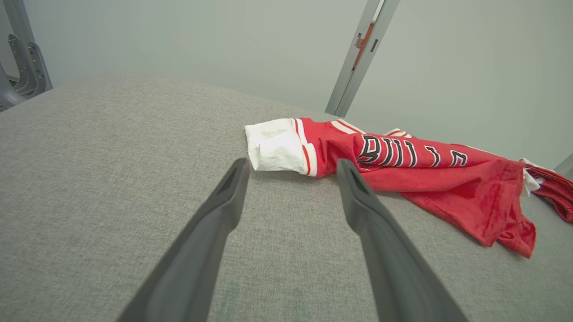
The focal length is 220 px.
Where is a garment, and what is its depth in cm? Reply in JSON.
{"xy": [458, 180], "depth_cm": 25.3}
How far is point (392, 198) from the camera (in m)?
0.262
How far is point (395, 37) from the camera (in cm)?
61.2
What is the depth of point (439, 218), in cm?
25.6
